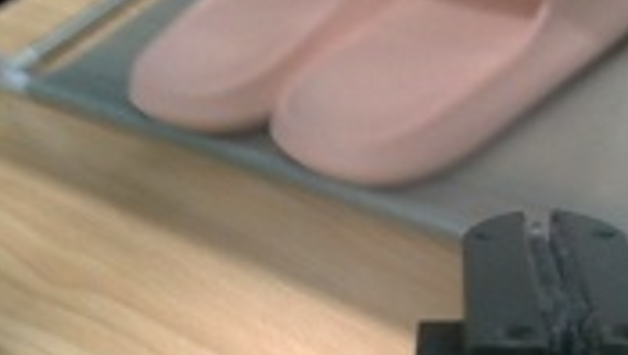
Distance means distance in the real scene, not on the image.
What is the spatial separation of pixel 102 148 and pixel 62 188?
2.8 centimetres

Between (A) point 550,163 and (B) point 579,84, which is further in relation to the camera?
(B) point 579,84

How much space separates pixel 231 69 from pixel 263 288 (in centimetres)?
11.0

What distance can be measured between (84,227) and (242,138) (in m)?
0.08

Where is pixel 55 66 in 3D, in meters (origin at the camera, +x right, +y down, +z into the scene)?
(-0.140, -0.061, 0.478)

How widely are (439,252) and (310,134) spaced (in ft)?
0.24

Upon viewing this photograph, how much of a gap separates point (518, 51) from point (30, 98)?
278mm

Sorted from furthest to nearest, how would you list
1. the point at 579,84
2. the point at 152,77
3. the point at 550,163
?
1. the point at 152,77
2. the point at 579,84
3. the point at 550,163

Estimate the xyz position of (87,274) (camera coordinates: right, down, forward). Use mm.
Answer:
(-90, 40, 342)

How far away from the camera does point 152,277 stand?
32.9 centimetres

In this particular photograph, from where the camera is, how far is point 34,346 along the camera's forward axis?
1.045 ft

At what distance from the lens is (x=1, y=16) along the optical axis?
55.6cm

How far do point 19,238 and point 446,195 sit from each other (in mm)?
192

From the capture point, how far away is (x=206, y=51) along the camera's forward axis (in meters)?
0.38

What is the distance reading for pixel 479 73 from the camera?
31.2 centimetres

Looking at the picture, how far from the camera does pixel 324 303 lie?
28.9 centimetres

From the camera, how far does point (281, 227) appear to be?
0.33m

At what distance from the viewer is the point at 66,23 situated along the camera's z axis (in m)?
0.51

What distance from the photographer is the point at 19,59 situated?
0.48m

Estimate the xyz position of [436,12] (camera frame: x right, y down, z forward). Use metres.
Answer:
(0.056, -0.075, 0.355)

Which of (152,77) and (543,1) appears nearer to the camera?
(543,1)

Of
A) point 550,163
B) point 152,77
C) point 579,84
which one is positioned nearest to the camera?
point 550,163
